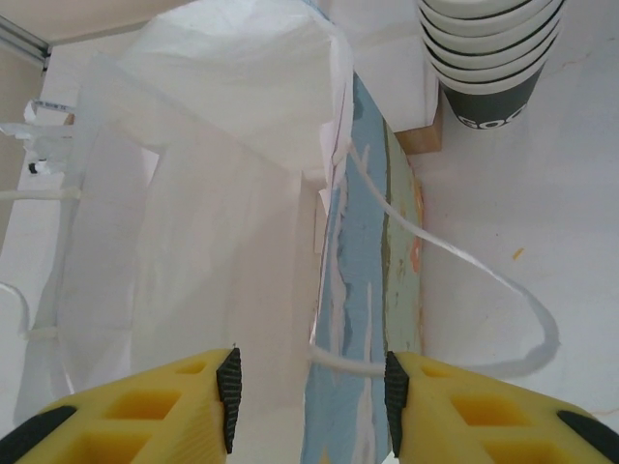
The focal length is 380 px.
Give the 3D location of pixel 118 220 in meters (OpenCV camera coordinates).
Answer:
(-0.099, -0.006, 0.199)

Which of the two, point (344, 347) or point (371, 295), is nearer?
point (344, 347)

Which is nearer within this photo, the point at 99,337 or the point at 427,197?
the point at 99,337

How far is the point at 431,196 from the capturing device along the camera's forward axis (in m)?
0.362

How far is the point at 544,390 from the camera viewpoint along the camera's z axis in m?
0.299

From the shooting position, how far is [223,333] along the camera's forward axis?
27.8 centimetres

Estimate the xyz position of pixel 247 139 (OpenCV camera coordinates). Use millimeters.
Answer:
(-44, -68, 280)

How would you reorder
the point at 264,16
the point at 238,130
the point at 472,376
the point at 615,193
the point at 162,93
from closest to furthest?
the point at 472,376 < the point at 264,16 < the point at 162,93 < the point at 238,130 < the point at 615,193

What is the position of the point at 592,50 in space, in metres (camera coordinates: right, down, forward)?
(0.245, -0.156, 0.325)

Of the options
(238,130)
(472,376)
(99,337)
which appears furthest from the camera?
(238,130)

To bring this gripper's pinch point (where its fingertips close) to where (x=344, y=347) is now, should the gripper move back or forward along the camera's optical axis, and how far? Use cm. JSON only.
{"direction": "forward", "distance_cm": 6.6}

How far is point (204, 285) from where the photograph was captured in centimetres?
26.0

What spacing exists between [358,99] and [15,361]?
0.684 m

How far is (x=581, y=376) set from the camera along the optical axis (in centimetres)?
29.1

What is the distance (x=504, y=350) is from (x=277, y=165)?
248 mm

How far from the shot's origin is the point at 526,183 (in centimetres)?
32.9

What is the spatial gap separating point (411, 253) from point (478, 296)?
84 mm

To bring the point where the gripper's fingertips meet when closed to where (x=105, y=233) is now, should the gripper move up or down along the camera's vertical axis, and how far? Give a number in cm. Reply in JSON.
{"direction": "up", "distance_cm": 3.3}

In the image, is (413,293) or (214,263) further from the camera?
(413,293)

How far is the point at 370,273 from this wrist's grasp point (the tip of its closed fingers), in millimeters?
108

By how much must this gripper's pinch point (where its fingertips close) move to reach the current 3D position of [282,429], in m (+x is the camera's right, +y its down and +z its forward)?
(-0.026, 0.165, 0.285)

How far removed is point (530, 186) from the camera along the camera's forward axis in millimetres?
328

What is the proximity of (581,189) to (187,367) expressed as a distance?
348 mm

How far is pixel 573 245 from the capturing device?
307 mm

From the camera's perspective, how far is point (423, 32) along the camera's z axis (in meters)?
0.244

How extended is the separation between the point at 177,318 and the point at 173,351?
2.0 centimetres
